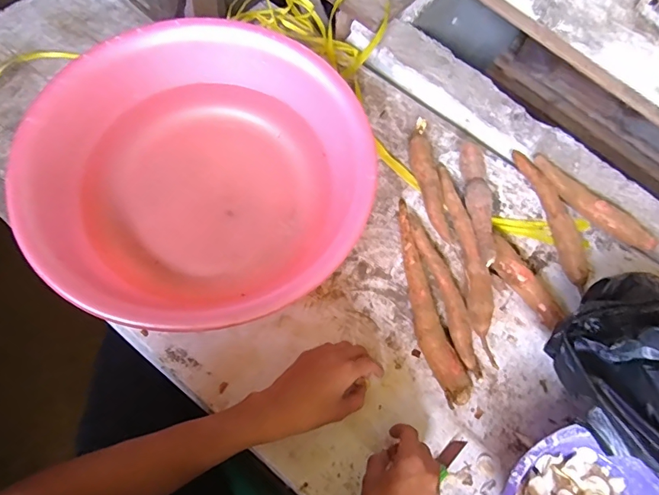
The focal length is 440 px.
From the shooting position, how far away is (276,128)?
2.068 feet

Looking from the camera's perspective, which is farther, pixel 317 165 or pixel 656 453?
pixel 317 165

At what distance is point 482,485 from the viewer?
513 millimetres

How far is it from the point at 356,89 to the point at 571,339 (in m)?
0.47

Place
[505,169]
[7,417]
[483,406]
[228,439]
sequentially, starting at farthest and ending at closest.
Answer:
[7,417]
[505,169]
[483,406]
[228,439]

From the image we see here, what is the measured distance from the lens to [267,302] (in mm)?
455

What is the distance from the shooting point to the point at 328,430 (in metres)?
0.52

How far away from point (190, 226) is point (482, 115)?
478 mm

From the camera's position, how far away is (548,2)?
2.470 feet

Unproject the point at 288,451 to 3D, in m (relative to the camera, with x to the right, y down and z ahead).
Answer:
(-0.048, 0.241, 0.506)

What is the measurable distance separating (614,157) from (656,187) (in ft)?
0.50

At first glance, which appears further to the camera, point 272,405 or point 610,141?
point 610,141

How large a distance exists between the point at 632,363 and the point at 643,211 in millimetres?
269

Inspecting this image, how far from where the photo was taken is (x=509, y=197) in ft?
2.21

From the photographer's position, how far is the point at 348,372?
465 millimetres

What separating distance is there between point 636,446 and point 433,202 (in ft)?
1.18

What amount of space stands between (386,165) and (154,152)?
336 mm

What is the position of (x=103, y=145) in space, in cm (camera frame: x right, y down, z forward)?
(-30.7, -13.8, 58.8)

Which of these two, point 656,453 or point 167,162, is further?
point 167,162

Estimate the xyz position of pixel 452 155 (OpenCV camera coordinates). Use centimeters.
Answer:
(18.6, -14.0, 69.2)

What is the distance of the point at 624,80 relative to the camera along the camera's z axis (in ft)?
2.36

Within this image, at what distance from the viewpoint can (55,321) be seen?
1183 mm

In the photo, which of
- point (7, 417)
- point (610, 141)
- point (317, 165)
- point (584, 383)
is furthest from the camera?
point (610, 141)
